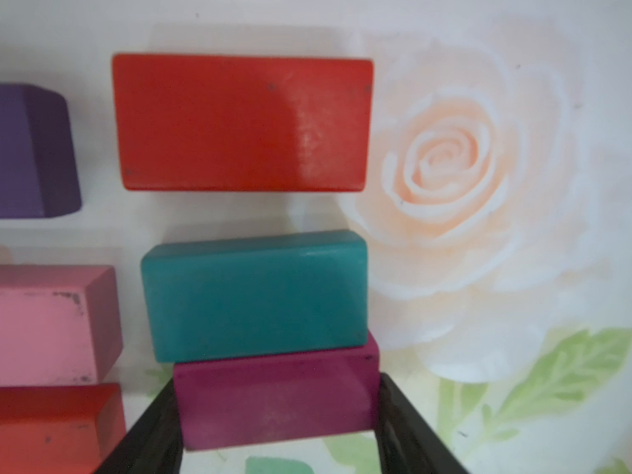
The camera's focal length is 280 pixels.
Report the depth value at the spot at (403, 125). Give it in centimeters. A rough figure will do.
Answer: 9
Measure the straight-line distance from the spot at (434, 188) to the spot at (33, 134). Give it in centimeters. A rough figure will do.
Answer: 11
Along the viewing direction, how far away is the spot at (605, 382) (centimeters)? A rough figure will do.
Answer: 12
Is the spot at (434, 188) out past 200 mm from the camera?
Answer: No
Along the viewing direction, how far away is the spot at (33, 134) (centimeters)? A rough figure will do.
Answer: 6
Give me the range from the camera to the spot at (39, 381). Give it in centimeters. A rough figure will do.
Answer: 7
